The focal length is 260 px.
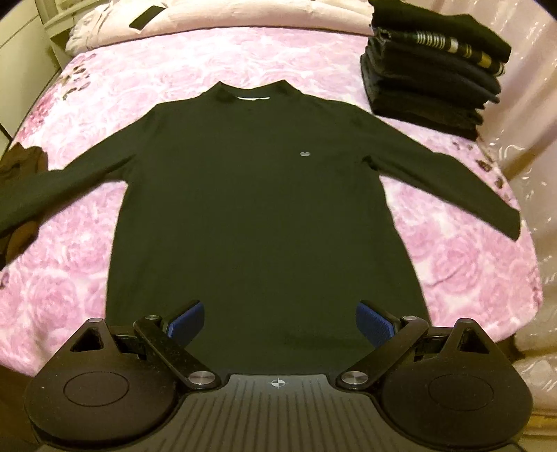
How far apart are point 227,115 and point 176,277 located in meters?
0.340

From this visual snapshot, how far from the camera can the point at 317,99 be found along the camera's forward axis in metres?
0.532

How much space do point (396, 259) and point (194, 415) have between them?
39.8 cm

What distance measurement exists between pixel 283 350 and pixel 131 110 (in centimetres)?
58.2

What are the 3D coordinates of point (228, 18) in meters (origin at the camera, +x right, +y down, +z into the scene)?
(-0.161, -0.777, 0.661)

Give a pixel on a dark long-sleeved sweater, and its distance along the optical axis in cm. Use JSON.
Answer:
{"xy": [265, 215], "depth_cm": 39.8}

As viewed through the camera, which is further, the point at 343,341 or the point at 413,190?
the point at 413,190

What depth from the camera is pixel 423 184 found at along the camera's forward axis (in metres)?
0.448

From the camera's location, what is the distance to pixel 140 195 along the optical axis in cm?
39.2

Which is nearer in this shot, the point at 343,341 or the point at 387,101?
the point at 343,341

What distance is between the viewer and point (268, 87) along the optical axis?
1.766 ft

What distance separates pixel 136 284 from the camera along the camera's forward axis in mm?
329

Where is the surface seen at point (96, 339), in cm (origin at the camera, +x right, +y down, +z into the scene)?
(-6.3, 3.7, 7.0)

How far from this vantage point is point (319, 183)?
1.419 feet

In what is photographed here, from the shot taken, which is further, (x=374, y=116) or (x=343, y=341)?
(x=374, y=116)

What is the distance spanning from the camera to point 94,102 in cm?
48.7

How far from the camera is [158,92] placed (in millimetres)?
507

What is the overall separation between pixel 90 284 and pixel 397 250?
1.610 ft
